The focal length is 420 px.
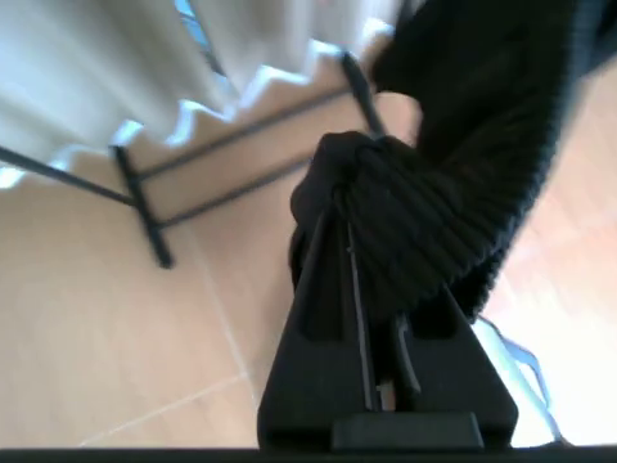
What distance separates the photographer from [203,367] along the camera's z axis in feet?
4.121

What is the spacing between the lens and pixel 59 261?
130.3 centimetres

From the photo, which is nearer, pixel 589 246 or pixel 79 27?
pixel 79 27

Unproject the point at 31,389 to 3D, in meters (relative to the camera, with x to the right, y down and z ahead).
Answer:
(-0.800, 0.457, 1.254)

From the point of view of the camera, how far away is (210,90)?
1147 mm

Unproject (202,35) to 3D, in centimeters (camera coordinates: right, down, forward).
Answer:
(-22.9, -42.5, 92.2)

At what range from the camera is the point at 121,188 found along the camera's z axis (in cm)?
131.6

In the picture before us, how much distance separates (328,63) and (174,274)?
81.4cm

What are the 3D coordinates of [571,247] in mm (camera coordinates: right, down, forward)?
(819, 50, 1265)

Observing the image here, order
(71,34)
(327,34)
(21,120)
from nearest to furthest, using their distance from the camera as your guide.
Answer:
(71,34) → (21,120) → (327,34)

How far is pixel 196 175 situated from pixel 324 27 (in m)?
0.583

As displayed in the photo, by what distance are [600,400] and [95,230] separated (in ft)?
5.282

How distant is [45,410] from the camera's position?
4.087ft

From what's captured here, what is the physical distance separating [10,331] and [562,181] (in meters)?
1.737

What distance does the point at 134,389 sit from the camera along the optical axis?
1.251m

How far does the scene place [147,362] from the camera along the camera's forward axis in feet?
4.133

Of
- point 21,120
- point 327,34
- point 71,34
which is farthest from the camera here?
point 327,34

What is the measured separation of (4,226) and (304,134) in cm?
95.6

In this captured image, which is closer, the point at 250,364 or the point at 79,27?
the point at 79,27

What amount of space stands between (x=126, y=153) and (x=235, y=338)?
0.659m

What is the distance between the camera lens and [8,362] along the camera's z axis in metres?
1.267

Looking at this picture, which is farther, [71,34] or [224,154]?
[224,154]

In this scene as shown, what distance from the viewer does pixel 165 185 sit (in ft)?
4.328
